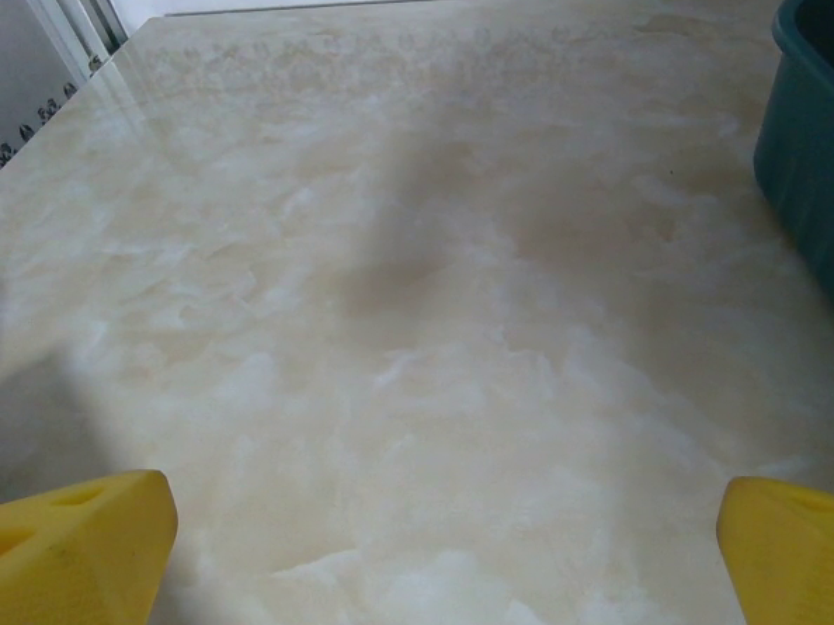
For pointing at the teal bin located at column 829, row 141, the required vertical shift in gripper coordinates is up.
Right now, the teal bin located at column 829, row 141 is 16.0 cm from the gripper tips.
